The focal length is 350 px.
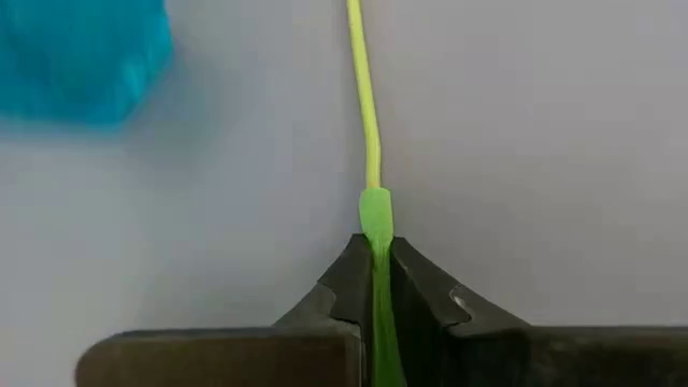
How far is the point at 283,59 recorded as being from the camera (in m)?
0.110

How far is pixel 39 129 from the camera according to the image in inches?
4.25

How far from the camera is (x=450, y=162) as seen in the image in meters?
0.108

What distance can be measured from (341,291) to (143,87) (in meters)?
0.090

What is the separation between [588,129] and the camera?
0.356 feet

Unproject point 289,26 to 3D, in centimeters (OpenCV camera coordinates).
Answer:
(-1.8, -5.4, 11.0)

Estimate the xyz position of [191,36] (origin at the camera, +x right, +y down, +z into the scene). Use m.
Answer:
(-0.050, -0.051, 0.110)

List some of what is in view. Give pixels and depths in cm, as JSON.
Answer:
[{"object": "thicker green joint", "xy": [373, 211], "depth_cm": 10.6}]

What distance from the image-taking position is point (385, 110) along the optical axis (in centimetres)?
10.9

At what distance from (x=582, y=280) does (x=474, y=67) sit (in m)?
0.074

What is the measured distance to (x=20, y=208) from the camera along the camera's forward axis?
0.106 metres

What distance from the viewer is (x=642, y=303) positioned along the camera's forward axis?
10.5cm

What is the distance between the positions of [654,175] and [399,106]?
0.270ft

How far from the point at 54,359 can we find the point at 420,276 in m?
0.111

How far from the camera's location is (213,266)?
10.5 cm
